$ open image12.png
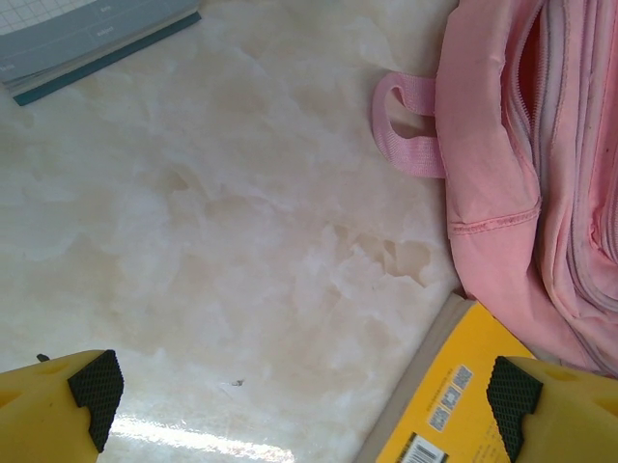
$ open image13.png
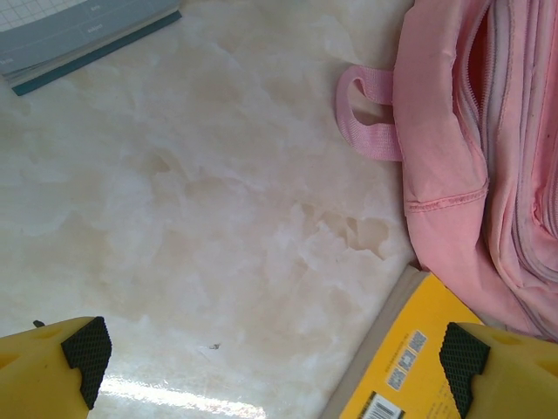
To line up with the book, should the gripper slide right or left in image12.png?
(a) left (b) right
a
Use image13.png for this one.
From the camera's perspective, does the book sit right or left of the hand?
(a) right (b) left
b
